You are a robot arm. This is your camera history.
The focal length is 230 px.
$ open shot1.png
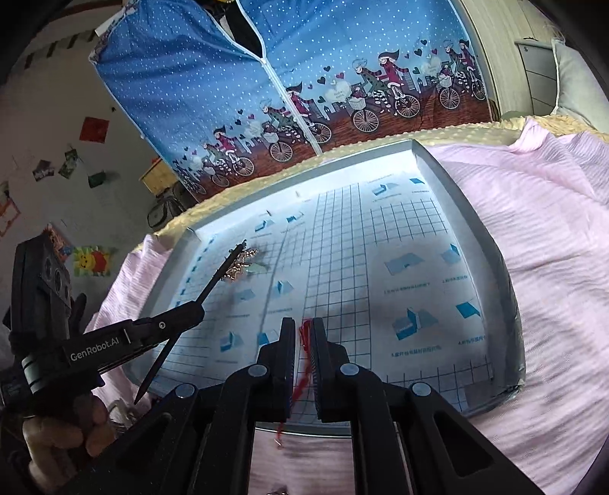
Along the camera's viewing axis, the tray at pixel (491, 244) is 97 millimeters out.
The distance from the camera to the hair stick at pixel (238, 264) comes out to 250 millimeters.
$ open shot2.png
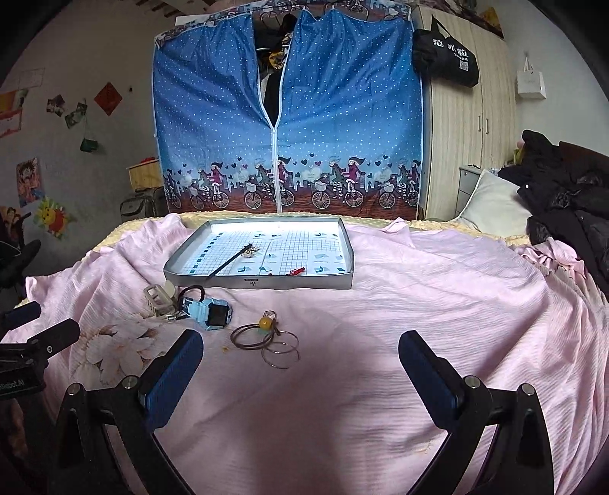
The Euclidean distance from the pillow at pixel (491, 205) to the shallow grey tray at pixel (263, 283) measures 851 millimeters.
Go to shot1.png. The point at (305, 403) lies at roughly 124 millimeters from the camera.
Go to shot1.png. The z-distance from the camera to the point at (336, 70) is 578 millimeters.
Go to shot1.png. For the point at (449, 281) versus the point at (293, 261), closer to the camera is the point at (449, 281).
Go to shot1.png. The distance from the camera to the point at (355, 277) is 170 millimeters.
